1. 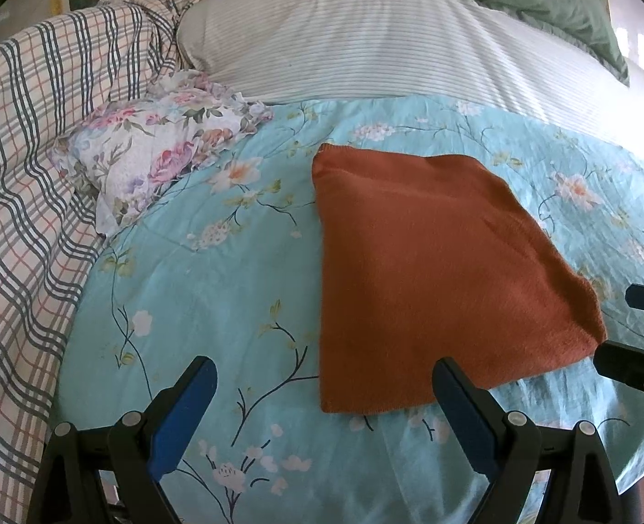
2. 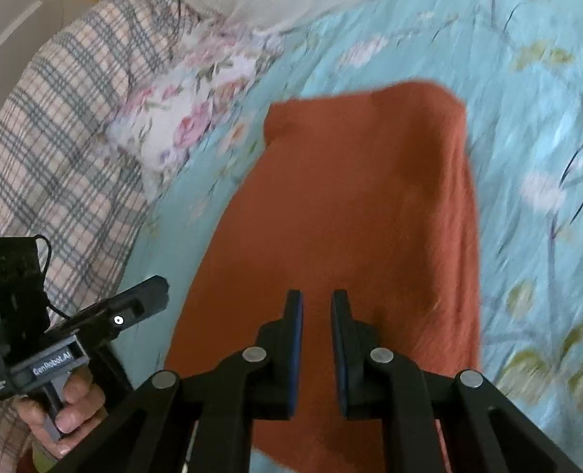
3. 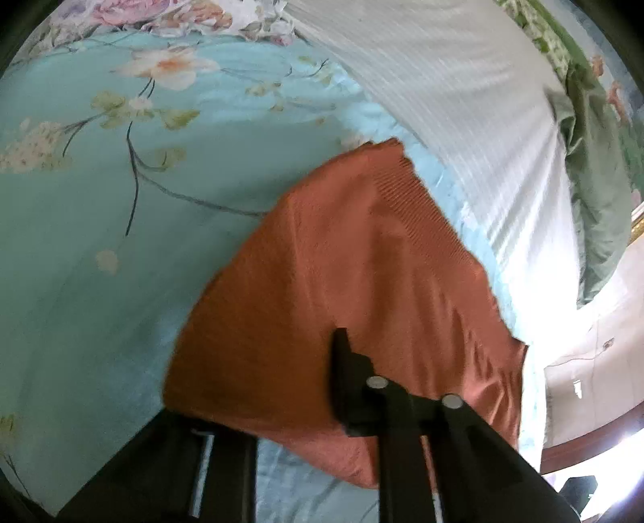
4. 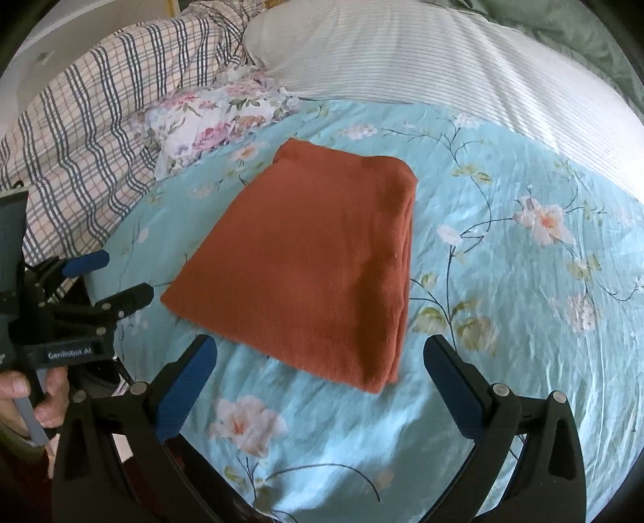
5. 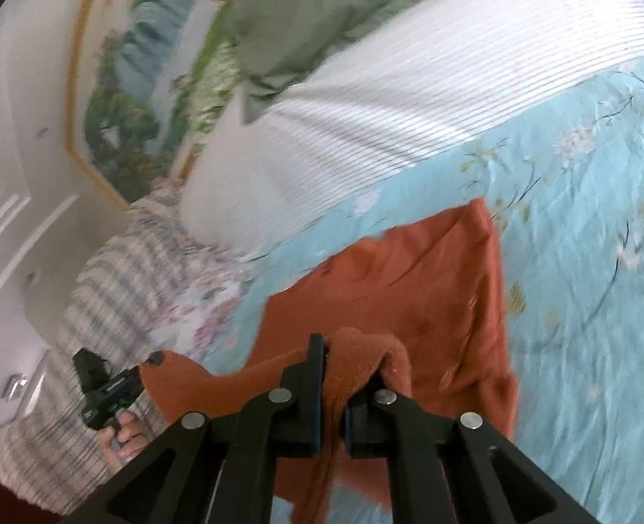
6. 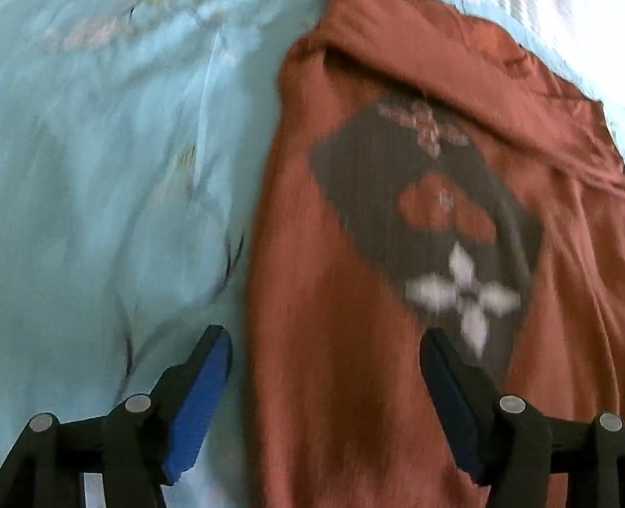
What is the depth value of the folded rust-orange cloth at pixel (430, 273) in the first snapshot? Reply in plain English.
The depth at the folded rust-orange cloth at pixel (430, 273) in the first snapshot is 0.203 metres.
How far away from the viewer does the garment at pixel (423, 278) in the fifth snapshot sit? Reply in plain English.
The estimated depth of the garment at pixel (423, 278) in the fifth snapshot from the camera is 0.304 metres.
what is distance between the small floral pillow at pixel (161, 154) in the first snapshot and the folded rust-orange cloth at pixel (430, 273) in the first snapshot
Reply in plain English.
The actual distance between the small floral pillow at pixel (161, 154) in the first snapshot and the folded rust-orange cloth at pixel (430, 273) in the first snapshot is close to 0.466 metres.
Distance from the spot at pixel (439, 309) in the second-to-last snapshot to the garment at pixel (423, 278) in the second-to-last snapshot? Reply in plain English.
Measured in 3D, the distance from the garment at pixel (423, 278) in the second-to-last snapshot to the spot at pixel (439, 309) in the second-to-last snapshot is 0.058 metres.
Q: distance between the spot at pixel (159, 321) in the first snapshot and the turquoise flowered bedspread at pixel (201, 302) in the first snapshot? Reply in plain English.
A straight line from the spot at pixel (159, 321) in the first snapshot to the turquoise flowered bedspread at pixel (201, 302) in the first snapshot would be 0.051 metres long.
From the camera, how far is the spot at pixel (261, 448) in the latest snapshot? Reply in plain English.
The depth of the spot at pixel (261, 448) in the latest snapshot is 0.106 metres.
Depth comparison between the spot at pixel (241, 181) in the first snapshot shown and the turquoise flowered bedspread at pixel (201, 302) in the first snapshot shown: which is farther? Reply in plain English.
Of the pair the spot at pixel (241, 181) in the first snapshot shown and the turquoise flowered bedspread at pixel (201, 302) in the first snapshot shown, the one farther out is the spot at pixel (241, 181) in the first snapshot shown.
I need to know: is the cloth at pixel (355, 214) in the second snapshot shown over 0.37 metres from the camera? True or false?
False.
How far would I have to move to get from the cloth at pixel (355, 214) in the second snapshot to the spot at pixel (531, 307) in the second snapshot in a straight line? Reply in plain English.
The 3D distance between the cloth at pixel (355, 214) in the second snapshot and the spot at pixel (531, 307) in the second snapshot comes to 0.121 metres.
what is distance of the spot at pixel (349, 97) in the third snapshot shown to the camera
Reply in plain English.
The estimated depth of the spot at pixel (349, 97) in the third snapshot shown from the camera is 0.285 metres.
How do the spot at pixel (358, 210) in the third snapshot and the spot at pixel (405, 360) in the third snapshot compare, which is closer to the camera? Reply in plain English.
Of the two, the spot at pixel (358, 210) in the third snapshot and the spot at pixel (405, 360) in the third snapshot, the one nearest the camera is the spot at pixel (405, 360) in the third snapshot.
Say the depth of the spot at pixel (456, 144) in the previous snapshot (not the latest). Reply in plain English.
Measured from the camera, the spot at pixel (456, 144) in the previous snapshot (not the latest) is 0.409 metres away.
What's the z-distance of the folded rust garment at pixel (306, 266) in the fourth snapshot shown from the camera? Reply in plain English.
The photo places the folded rust garment at pixel (306, 266) in the fourth snapshot shown at a depth of 0.216 metres.
